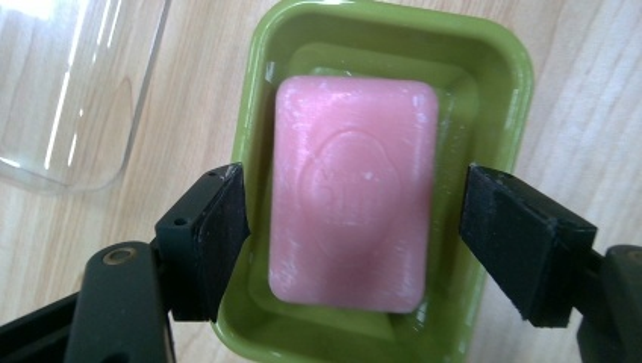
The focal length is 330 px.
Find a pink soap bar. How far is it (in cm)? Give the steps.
Pixel: (355, 132)
Opposite edges: (345, 306), (358, 79)
Size in pixels = sqrt((358 - 345)^2 + (306 - 79)^2) = 227 px
True size ≈ 7.2 cm
Distance = focal length * true size / size in pixels = 330 * 7.2 / 227 = 10.5 cm
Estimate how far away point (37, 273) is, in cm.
16.4
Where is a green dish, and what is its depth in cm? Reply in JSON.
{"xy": [341, 38], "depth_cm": 11.8}
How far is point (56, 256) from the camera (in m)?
0.162
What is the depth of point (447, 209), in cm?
12.5
